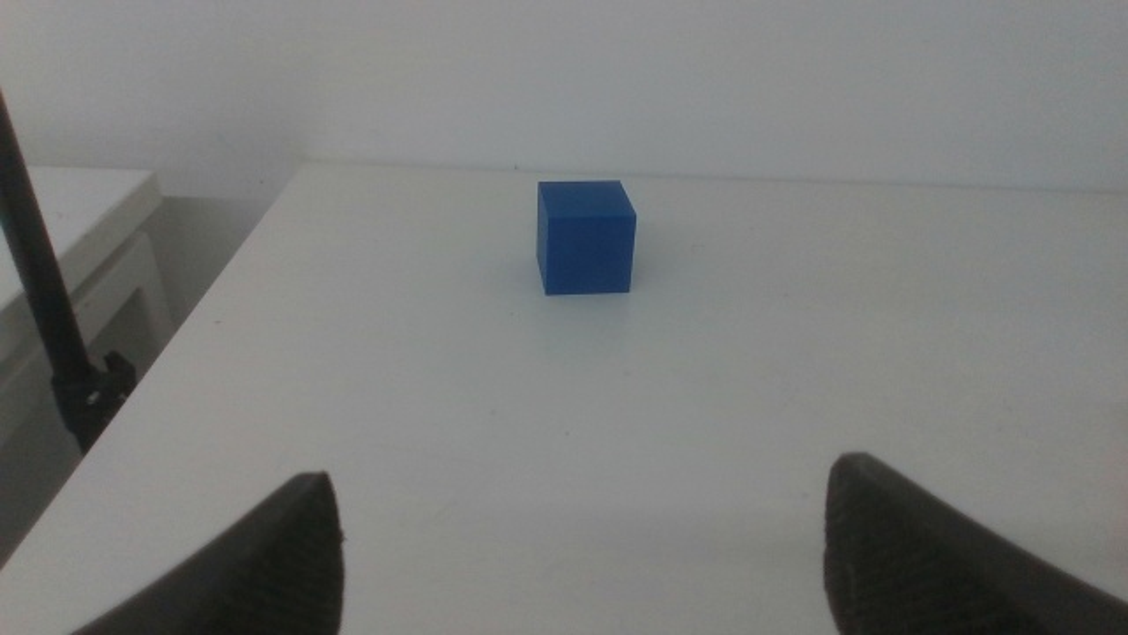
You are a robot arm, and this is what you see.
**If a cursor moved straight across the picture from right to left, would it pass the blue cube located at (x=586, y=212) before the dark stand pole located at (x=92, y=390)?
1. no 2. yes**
2. yes

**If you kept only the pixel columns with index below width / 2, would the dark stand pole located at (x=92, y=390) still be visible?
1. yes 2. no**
1. yes

